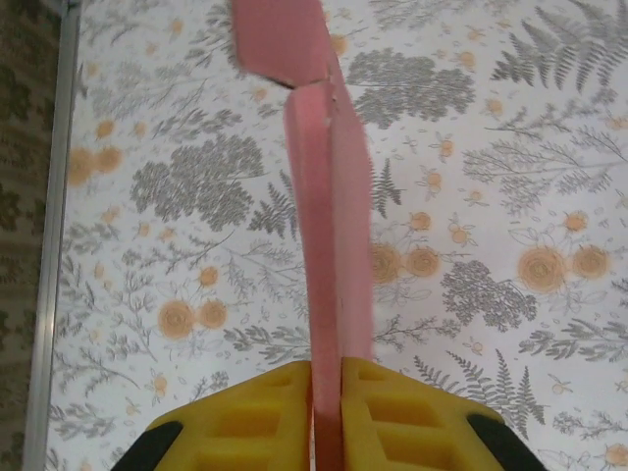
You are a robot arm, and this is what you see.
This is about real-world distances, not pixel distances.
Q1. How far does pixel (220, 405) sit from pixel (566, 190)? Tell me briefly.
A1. Best guess: 38.5 cm.

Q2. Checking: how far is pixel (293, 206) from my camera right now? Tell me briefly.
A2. It's about 39.4 cm away.

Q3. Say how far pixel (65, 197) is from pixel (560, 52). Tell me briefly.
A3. Straight line: 55.5 cm.

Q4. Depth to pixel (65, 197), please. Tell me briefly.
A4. Pixel (65, 197) sits about 44.1 cm away.

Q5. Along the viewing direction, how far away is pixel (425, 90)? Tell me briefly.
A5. Its depth is about 39.0 cm.

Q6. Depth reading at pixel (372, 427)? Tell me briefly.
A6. 6.1 cm from the camera.

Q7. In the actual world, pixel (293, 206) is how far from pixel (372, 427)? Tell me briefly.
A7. approx 34.0 cm

